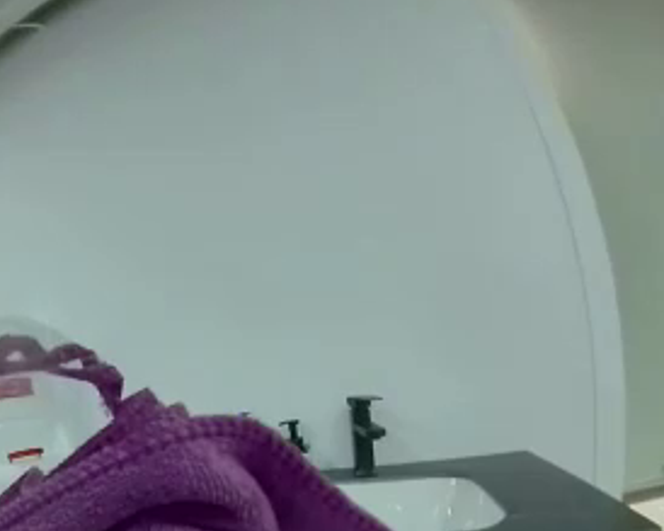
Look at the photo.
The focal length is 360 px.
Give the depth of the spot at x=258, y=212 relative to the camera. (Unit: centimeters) 101.7 centimeters
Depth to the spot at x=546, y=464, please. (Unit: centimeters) 72.7 centimeters
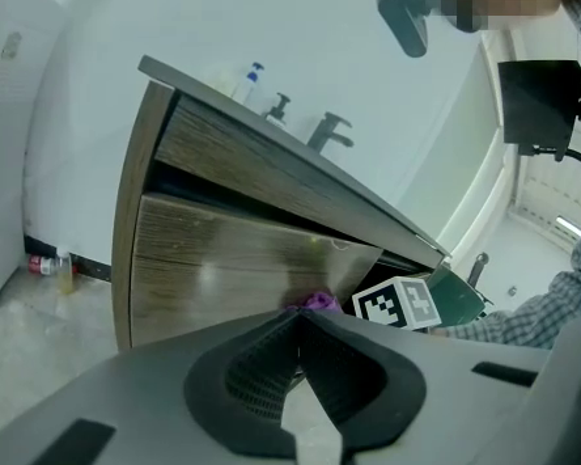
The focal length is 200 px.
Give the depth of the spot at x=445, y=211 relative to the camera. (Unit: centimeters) 173.4 centimeters
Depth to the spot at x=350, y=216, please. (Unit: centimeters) 24.6 centimeters
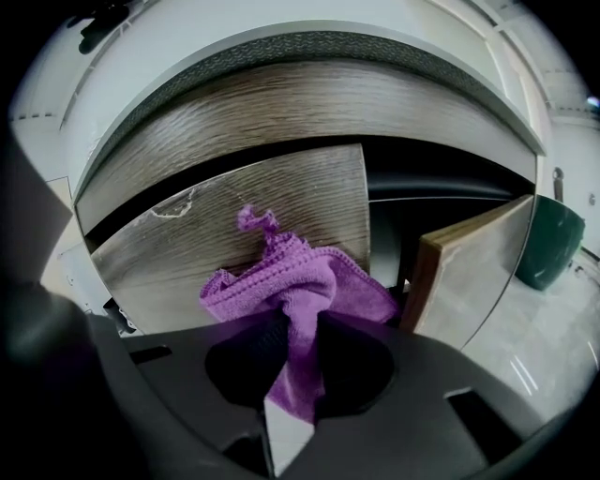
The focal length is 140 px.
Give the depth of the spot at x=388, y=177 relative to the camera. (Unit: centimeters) 7.5 centimeters
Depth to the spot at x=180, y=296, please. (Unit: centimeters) 10.5 centimeters
